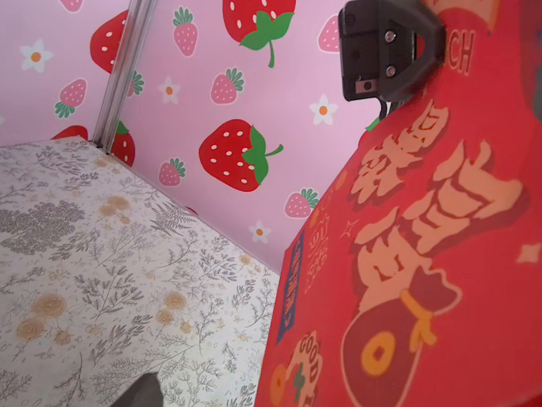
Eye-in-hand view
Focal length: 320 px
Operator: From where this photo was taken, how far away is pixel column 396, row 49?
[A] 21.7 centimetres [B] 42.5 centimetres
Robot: A
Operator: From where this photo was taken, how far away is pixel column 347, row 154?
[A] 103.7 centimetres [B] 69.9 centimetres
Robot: B
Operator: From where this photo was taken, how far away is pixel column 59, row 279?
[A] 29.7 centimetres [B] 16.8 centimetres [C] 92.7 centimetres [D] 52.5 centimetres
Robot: D
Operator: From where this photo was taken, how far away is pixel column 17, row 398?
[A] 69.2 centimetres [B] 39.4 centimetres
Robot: B
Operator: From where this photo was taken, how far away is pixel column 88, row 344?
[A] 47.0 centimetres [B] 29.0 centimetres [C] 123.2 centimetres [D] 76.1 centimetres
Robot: A
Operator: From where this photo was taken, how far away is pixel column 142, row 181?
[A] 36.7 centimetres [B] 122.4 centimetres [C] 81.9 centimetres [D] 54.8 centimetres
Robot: C
